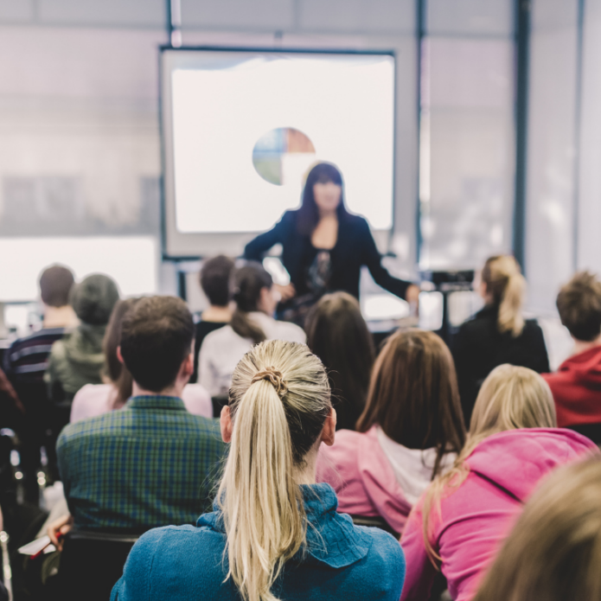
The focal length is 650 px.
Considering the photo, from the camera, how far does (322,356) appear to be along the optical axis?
214cm

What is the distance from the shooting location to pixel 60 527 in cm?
150

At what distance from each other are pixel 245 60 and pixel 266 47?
1.78 feet

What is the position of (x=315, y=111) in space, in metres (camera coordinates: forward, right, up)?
(5.17, 0.12, 1.51)

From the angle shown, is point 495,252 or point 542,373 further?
point 495,252

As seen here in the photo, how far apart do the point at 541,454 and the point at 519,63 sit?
213 inches

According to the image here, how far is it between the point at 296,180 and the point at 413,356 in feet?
12.2

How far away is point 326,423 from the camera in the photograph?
1022mm

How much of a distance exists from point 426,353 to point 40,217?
445 cm

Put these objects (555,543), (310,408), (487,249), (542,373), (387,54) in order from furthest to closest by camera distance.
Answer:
(487,249), (387,54), (542,373), (310,408), (555,543)

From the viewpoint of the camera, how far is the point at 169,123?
4867 mm

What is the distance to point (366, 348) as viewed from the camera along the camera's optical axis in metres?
2.14

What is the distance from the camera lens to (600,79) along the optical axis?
487 centimetres

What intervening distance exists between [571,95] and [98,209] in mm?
3967

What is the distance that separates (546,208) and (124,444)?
16.5 feet

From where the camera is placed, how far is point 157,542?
880mm

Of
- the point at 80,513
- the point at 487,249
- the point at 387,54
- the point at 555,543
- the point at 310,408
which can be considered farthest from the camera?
the point at 487,249

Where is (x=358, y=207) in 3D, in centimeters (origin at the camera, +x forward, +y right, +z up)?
(529, 47, 76)

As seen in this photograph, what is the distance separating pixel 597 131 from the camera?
494cm

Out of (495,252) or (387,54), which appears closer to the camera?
(387,54)

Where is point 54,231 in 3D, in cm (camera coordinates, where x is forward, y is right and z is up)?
(529, -201, 57)

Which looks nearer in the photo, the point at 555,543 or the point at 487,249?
the point at 555,543

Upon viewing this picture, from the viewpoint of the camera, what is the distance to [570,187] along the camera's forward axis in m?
5.31
